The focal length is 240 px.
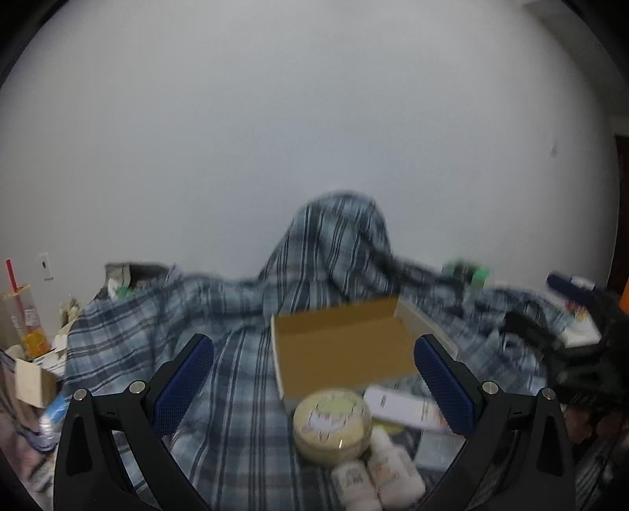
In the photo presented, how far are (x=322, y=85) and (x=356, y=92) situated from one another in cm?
8.3

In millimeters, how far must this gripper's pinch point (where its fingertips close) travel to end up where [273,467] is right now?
183

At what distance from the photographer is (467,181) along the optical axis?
58.6cm

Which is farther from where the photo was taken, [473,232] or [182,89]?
[473,232]

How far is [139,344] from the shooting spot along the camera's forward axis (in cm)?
27.7

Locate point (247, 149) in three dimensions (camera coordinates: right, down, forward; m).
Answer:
(-0.148, -0.255, 0.479)

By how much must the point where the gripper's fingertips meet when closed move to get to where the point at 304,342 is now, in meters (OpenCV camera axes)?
(-0.016, 0.095, 0.260)

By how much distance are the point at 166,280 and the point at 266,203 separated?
0.273 meters

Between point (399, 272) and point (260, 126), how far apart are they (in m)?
0.432

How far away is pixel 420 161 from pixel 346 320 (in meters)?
0.448

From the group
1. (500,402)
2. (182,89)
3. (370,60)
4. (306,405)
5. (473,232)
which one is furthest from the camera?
(473,232)

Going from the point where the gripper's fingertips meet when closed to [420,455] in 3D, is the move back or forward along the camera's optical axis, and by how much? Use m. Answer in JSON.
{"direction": "forward", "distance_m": 0.032}

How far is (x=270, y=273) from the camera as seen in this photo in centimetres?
40.1

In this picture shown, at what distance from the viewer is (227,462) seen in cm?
17.8

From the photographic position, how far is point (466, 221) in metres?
0.624

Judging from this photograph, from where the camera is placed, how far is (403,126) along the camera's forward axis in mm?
512

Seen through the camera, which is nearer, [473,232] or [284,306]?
[284,306]

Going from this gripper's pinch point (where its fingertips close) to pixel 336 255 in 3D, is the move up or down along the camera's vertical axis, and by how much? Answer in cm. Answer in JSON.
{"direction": "up", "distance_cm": 5.1}

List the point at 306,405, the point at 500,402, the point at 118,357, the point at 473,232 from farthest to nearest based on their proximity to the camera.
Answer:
the point at 473,232, the point at 118,357, the point at 306,405, the point at 500,402

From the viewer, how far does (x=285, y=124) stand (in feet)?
1.554

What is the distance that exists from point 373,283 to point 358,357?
0.154 metres

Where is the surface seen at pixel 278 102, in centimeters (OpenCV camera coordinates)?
(-8.0, -36.9, 45.3)

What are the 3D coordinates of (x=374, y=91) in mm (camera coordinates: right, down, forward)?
(150, -430, 473)

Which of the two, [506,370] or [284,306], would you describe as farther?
[284,306]

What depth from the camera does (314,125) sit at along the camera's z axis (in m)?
0.486

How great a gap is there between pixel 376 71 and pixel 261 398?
72.5 centimetres

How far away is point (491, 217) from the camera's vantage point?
0.639 metres
